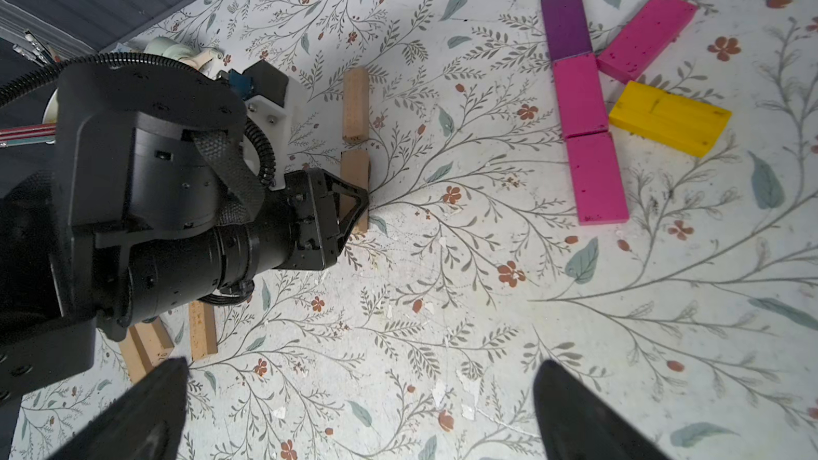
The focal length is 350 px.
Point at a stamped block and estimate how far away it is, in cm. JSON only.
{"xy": [577, 75], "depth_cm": 27.3}
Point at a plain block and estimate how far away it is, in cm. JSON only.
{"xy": [667, 12], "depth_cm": 25.4}
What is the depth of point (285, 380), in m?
0.342
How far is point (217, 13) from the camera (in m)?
0.560
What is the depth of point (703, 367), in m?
0.212
